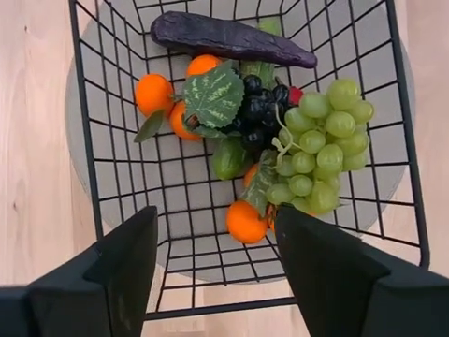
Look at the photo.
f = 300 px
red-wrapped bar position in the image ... Not in this picture.
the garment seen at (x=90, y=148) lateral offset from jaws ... Not found.
